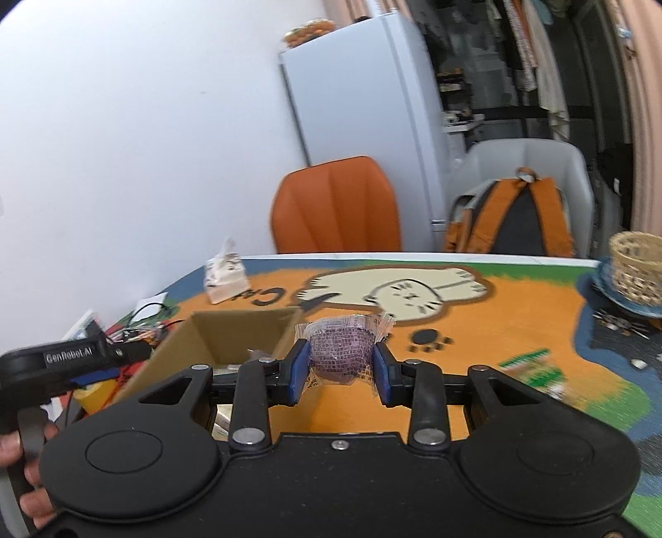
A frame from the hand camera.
Of the two, the open cardboard box at (232, 331) and the surface at (353, 151), which is closest to the camera? Use a full sentence.
Measured from the camera, the closer of the open cardboard box at (232, 331) and the surface at (353, 151) is the open cardboard box at (232, 331).
Of the two, the backpack at (513, 219) and the green snack packet at (534, 366), which is closest to the camera? Use a full sentence.
Measured from the camera, the closer of the backpack at (513, 219) and the green snack packet at (534, 366) is the green snack packet.
Of the two, the orange chair at (335, 207) and the surface at (469, 78), which is closest to the camera? Use a full sentence.
Measured from the camera, the closer of the orange chair at (335, 207) and the surface at (469, 78) is the orange chair at (335, 207).
